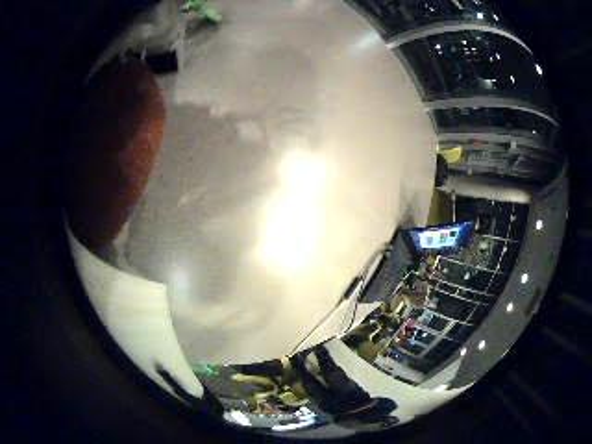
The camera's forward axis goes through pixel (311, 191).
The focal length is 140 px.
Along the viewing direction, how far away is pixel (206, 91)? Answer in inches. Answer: About 3.9 inches.
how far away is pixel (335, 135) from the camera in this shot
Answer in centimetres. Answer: About 20.2 centimetres.
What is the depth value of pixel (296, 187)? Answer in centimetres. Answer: About 17.4 centimetres.
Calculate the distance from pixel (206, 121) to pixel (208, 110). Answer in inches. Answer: About 0.5 inches.
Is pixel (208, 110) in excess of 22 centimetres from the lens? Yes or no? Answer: No.
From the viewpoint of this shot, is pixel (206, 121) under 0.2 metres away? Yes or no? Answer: Yes.
